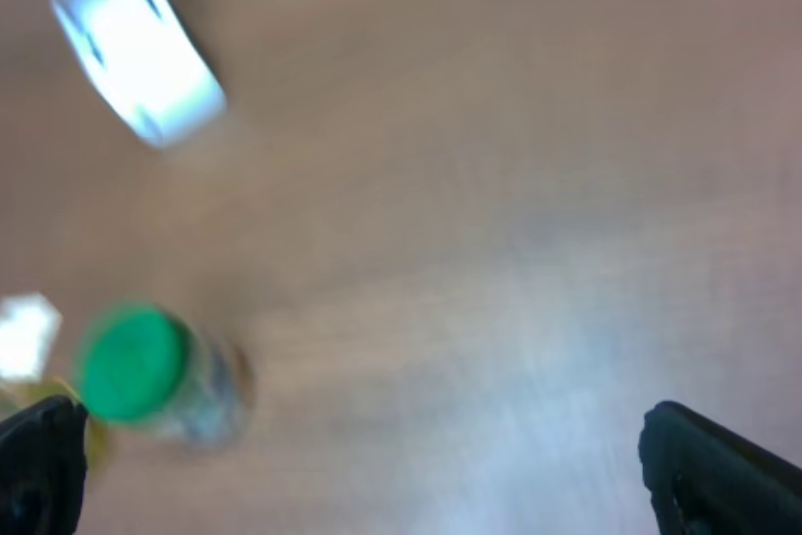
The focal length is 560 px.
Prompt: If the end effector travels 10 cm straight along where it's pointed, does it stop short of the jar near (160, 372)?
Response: Yep.

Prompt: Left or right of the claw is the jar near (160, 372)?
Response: Left.

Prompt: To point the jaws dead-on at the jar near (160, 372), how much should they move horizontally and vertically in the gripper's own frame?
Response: Left: 12.2 cm / down: 13.3 cm.

